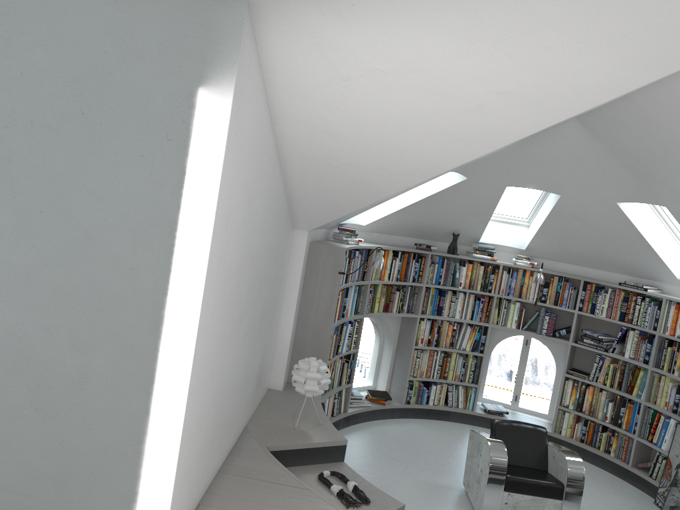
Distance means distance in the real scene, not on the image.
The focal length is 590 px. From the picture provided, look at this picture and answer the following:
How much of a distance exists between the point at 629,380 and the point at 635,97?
371 cm

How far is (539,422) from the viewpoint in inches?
287

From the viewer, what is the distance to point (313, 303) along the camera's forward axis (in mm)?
5564

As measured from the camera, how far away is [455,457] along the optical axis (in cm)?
625

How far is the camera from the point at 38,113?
2678 millimetres

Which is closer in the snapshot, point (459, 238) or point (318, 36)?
point (318, 36)

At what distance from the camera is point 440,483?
5.59 meters

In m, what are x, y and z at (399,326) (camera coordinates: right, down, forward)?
(0.74, 1.11, 7.34)

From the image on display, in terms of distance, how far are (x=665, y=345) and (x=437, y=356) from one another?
8.13 ft

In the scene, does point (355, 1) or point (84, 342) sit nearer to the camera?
point (355, 1)

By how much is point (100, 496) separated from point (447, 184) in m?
4.38

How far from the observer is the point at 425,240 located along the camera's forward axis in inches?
289

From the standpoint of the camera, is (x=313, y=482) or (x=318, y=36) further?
(x=313, y=482)

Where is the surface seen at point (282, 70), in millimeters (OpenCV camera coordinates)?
(-296, -859, 3035)

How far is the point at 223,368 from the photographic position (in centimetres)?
336

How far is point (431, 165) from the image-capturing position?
370cm

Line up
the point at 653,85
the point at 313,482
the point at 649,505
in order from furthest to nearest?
the point at 649,505 > the point at 313,482 > the point at 653,85

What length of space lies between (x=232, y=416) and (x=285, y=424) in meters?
0.84

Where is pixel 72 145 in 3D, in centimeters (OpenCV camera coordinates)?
(-122, -42, 268)

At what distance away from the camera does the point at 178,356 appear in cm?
270

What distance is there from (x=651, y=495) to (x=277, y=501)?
15.0 ft

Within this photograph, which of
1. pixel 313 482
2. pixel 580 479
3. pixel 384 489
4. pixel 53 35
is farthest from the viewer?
pixel 384 489

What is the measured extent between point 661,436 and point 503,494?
7.42 feet
